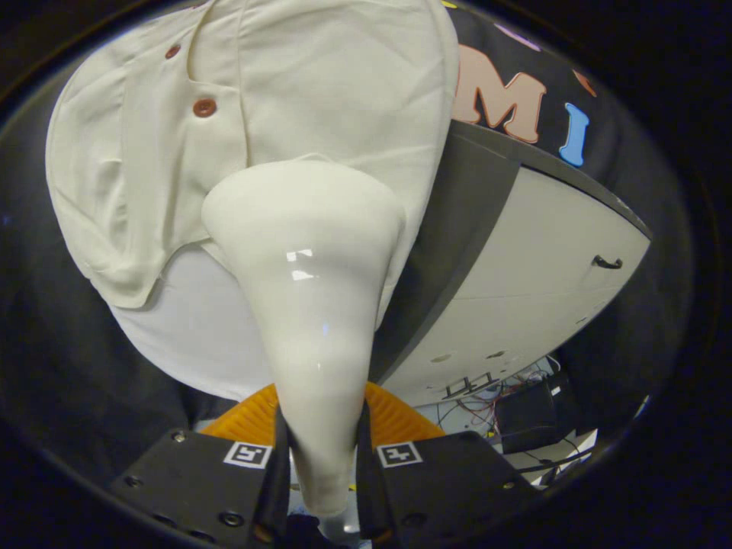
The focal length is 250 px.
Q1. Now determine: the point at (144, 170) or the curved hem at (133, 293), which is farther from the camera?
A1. The curved hem at (133, 293).

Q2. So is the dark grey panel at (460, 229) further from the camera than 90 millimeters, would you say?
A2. Yes.

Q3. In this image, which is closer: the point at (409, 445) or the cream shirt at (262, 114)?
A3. The point at (409, 445).

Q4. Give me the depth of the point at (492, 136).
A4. Roughly 112 millimeters.

